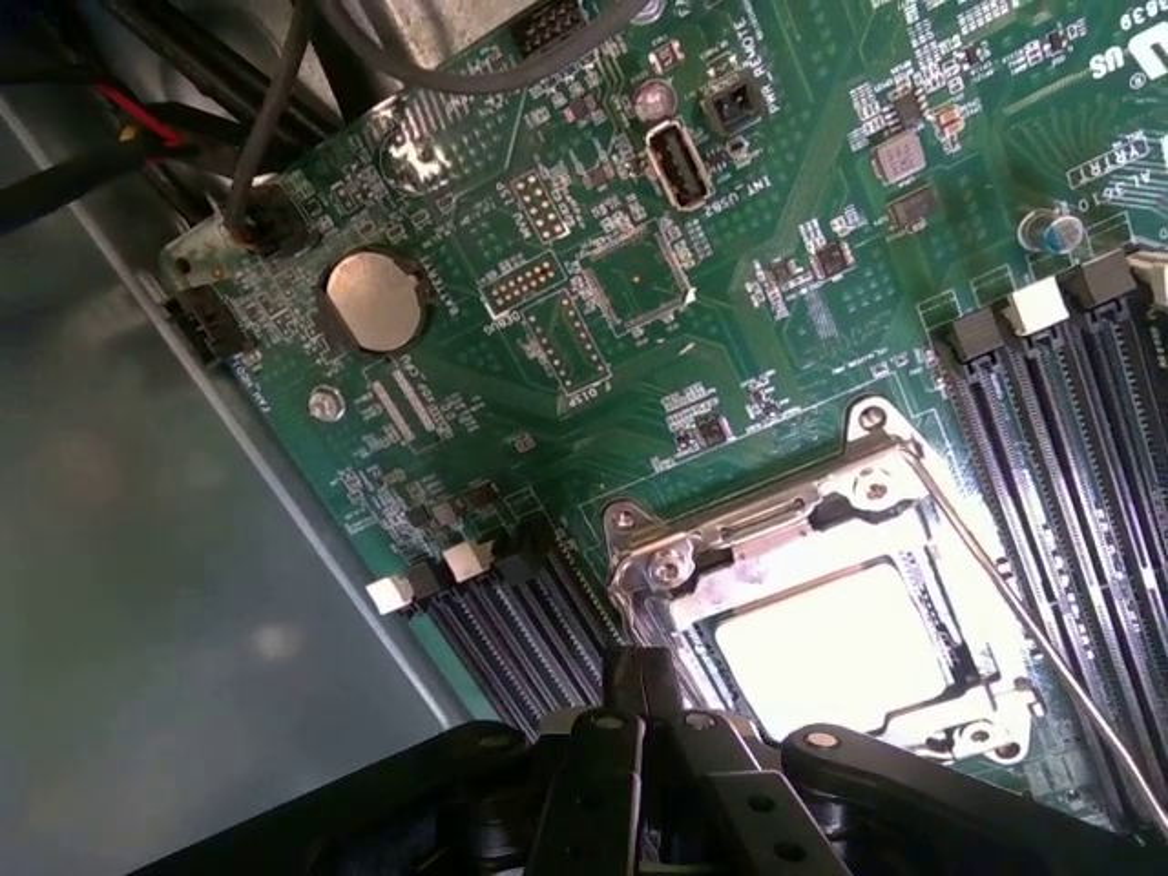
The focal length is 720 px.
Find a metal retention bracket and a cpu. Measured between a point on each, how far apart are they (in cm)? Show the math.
Metal retention bracket: pixel (767, 530), depth ≈ 15.0 cm
Cpu: pixel (847, 641), depth ≈ 15.8 cm
Offset across the image ≈ 3.2 cm
Depth offset = 15.8 − 15.0 = 0.8 cm
Straight-line distance = √(offset across the image² + depth offset²) = √(3.2² + 0.8²) = 3.3 cm
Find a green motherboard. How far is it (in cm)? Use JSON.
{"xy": [548, 312], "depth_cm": 14.5}
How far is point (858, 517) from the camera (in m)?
0.147
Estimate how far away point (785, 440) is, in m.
0.150
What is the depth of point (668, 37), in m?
0.124
